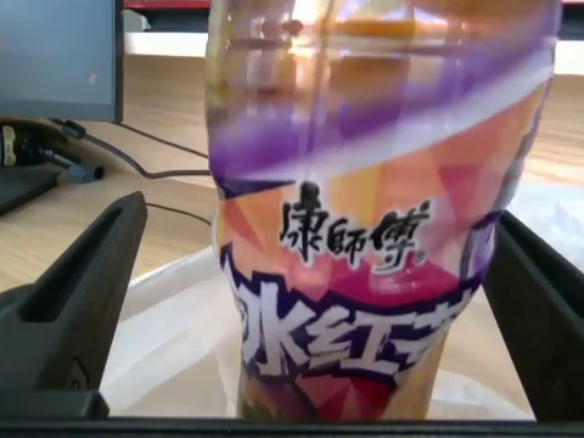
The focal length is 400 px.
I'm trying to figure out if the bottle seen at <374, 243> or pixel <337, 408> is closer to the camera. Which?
The bottle seen at <374, 243>.
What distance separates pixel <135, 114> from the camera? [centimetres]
50.4 centimetres.
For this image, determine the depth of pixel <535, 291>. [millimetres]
87 millimetres.
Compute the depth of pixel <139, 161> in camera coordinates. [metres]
0.520 metres.
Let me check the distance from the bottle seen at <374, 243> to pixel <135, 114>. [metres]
0.513 metres.
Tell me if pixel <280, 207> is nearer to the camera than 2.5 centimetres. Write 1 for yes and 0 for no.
0
